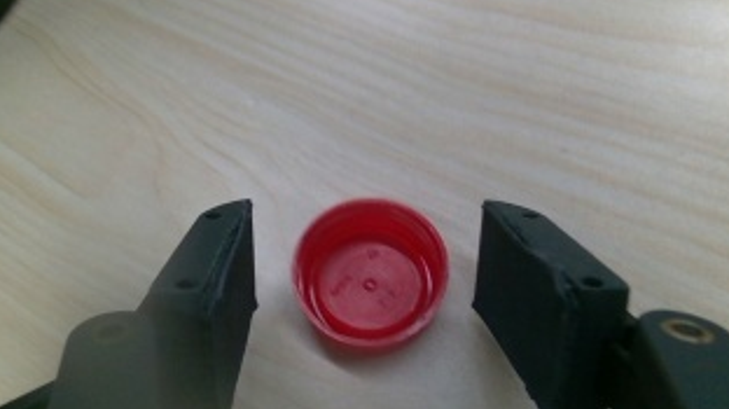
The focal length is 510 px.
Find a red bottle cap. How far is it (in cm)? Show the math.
Pixel: (370, 272)
Endpoints: (293, 273), (447, 273)
Span in the image = 447 − 293 = 154 px
True span ≈ 2.9 cm
Depth = focal length × true span ÷ span in the image = 510 × 2.9 ÷ 154 = 9.6 cm
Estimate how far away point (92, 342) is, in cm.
6.3
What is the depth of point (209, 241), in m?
0.08
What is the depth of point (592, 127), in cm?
13.2
